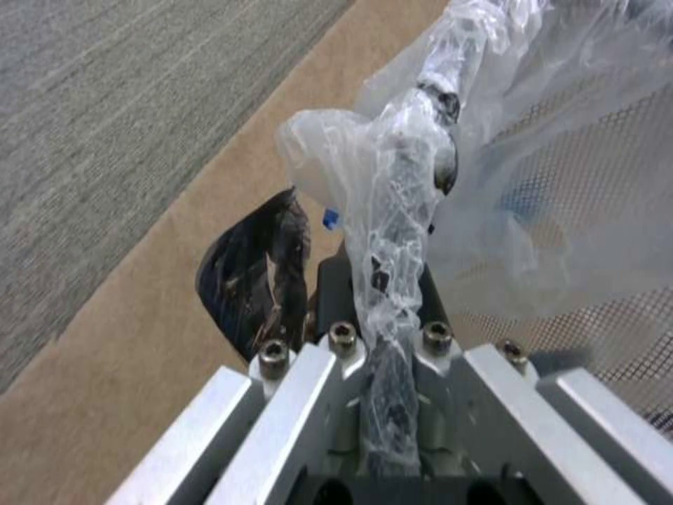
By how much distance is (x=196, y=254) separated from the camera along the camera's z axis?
45.5cm

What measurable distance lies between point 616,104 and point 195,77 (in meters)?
0.588

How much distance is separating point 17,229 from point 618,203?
595 millimetres

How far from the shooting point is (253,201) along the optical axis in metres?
0.508

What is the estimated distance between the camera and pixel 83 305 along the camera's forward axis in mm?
399

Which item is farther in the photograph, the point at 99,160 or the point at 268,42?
the point at 268,42

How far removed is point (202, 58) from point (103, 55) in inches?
6.08

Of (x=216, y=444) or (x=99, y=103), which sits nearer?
(x=216, y=444)

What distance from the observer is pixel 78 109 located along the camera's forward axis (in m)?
0.498

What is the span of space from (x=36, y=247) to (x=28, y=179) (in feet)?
0.269

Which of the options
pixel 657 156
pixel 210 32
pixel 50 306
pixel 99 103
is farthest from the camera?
pixel 210 32

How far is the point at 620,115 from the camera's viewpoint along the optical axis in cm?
16.9

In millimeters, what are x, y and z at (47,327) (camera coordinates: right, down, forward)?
(-329, 63, 380)

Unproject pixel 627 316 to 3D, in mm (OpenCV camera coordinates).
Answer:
(170, 27, 195)

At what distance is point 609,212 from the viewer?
0.190 m

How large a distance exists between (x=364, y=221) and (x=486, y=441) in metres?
0.060

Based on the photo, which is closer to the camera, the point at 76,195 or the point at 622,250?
the point at 622,250

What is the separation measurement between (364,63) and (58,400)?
657 millimetres

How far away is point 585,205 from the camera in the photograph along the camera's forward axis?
19.5cm

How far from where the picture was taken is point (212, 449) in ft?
0.235

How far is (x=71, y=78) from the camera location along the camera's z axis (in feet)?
1.691

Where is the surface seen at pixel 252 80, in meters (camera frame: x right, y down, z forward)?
(-0.151, -0.237, 0.613)

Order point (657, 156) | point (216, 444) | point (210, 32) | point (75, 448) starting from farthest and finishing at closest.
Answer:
1. point (210, 32)
2. point (75, 448)
3. point (657, 156)
4. point (216, 444)
